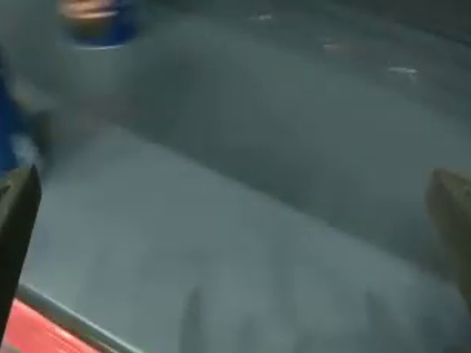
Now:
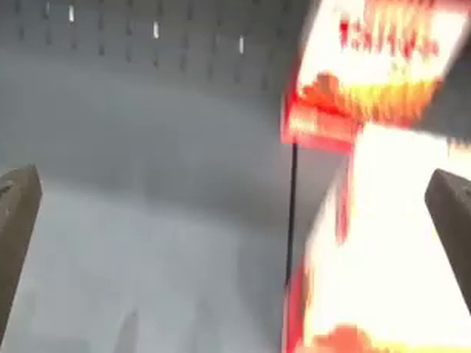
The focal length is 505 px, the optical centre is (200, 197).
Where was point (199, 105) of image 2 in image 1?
[406, 122]
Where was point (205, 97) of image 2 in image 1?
[415, 114]
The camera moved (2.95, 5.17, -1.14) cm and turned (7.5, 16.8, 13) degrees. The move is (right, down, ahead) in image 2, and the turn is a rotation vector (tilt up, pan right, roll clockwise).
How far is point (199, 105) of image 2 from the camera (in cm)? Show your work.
Same point in image 1: (406, 122)
Lens distortion: small
Corrected for the turn = (406, 122) rotated by (-7.5, -16.8, -13) degrees = (234, 167)
Parallax in y = 167 - 105 = 62 px
Pixels from centre = 167 - 197 = -30 px
Depth = (focal length * move down - pixels from centre * move ahead) / parallax = (505 * 5.17 - (-30) * (-1.14)) / 62 = (2610.85 - 34.2) / 62 = 2576.65 / 62 = 41.6 cm
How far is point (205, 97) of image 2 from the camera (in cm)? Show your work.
Same point in image 1: (415, 114)
Lens distortion: small
Corrected for the turn = (415, 114) rotated by (-7.5, -16.8, -13) degrees = (240, 158)
Parallax in y = 158 - 97 = 61 px
Pixels from centre = 158 - 197 = -39 px
Depth = (focal length * move down - pixels from centre * move ahead) / parallax = (505 * 5.17 - (-39) * (-1.14)) / 61 = (2610.85 - 44.46) / 61 = 2566.39 / 61 = 42.1 cm
